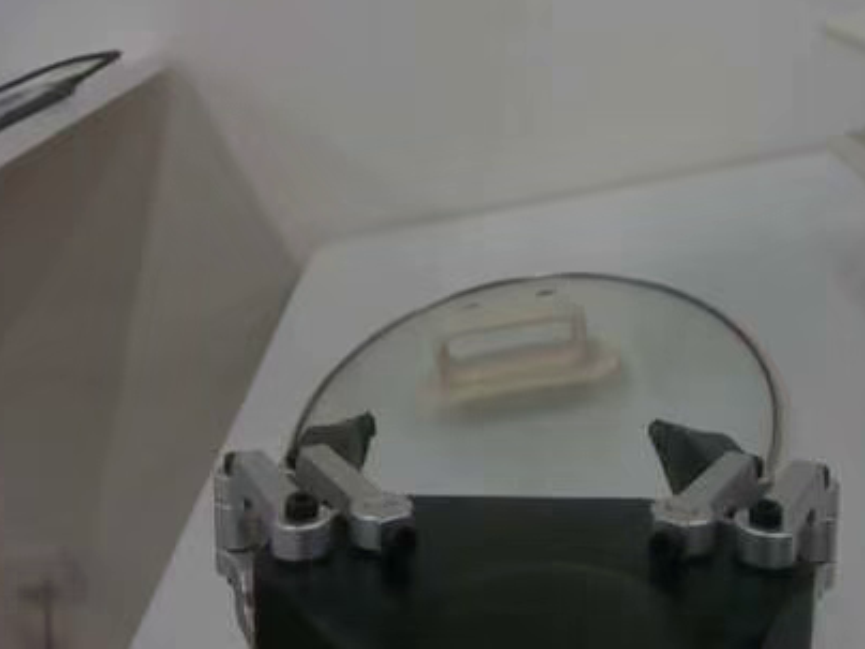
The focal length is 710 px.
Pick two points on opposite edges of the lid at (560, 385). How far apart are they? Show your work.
Real span: about 27.8 cm
Endpoints: (325, 381), (776, 389)
Span in pixels = sqrt((776 - 325)^2 + (389 - 381)^2) = 451 px
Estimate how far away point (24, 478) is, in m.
0.799
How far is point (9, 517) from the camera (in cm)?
83.0
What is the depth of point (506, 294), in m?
0.512
